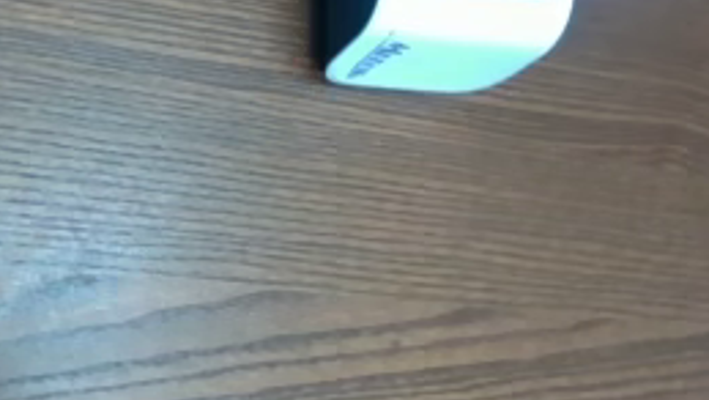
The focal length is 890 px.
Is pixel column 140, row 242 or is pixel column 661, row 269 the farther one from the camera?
Pixel column 661, row 269 is deeper.
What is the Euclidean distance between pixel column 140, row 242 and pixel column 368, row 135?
117 mm
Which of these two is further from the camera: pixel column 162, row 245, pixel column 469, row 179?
Farther: pixel column 469, row 179
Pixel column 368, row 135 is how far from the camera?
Around 407 mm.
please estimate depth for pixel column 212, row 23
Its depth is about 375 mm.
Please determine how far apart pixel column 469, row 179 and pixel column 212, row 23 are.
Just about 140 mm.
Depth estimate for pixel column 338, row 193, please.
Somewhere near 395 mm.
